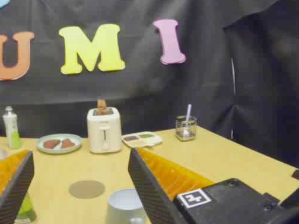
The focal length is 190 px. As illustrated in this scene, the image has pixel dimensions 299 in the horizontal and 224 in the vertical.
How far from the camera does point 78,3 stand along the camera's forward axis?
859mm

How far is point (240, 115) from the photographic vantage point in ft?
3.80

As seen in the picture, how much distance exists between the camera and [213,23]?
110.0cm

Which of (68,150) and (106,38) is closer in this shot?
(68,150)

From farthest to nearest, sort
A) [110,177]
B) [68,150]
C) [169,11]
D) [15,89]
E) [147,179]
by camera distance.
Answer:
[169,11], [15,89], [68,150], [110,177], [147,179]

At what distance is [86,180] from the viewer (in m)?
0.49

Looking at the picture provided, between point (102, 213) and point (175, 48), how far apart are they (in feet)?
3.29

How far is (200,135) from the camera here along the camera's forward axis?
87.5 cm

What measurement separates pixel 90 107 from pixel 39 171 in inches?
20.96

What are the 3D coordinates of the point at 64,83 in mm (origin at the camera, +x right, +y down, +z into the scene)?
(-438, -166, 908)

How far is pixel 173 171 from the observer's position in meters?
0.13

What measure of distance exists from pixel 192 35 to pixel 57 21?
2.704ft

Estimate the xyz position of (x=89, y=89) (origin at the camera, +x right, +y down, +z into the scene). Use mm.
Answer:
(-309, -135, 955)

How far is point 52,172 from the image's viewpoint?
51.7cm

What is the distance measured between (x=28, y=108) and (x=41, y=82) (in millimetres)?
179

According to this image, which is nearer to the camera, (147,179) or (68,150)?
(147,179)

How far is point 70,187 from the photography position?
452 mm
